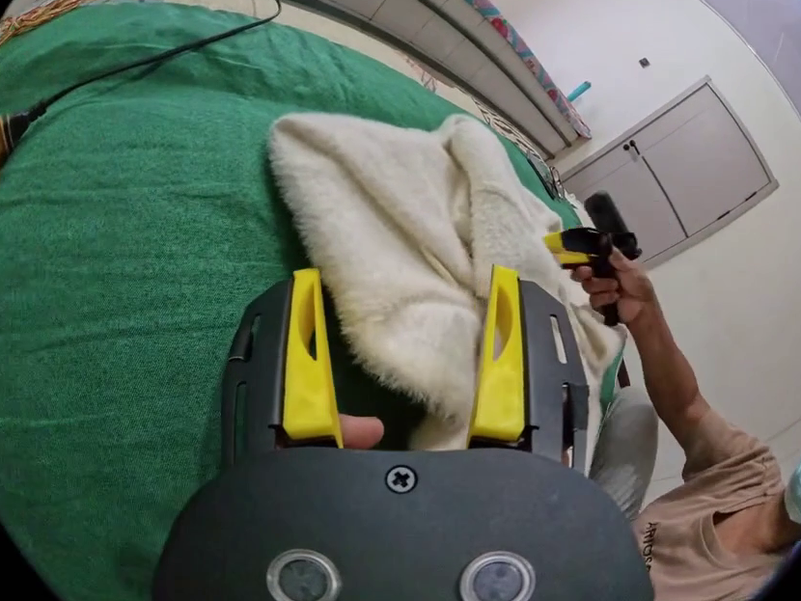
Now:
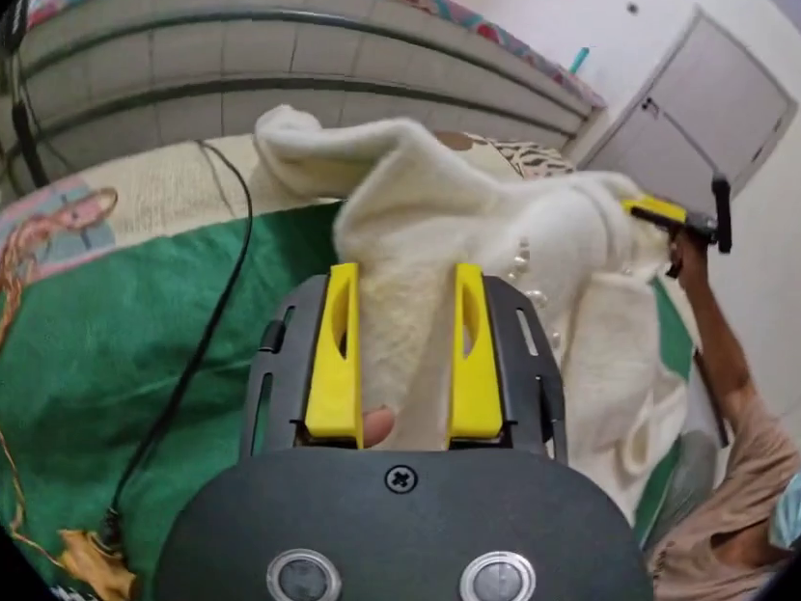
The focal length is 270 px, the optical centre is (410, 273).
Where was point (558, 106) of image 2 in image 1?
[547, 122]
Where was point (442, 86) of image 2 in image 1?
[445, 58]
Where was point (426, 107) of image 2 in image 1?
[425, 71]
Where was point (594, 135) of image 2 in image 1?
[572, 161]
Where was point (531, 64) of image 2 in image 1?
[530, 69]
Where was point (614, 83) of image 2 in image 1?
[604, 121]
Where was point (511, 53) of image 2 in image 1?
[515, 52]
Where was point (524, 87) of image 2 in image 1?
[518, 88]
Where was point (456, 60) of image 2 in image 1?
[465, 40]
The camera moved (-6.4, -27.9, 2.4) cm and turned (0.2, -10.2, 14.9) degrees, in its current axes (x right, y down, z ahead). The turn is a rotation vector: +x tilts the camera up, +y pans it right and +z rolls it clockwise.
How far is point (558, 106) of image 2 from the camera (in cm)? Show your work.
Same point in image 1: (547, 122)
Lens distortion: too large to triangulate
Depth ~ 170.1 cm
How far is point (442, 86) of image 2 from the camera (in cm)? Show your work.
Same point in image 1: (445, 58)
Lens distortion: too large to triangulate
Depth ~ 114.5 cm
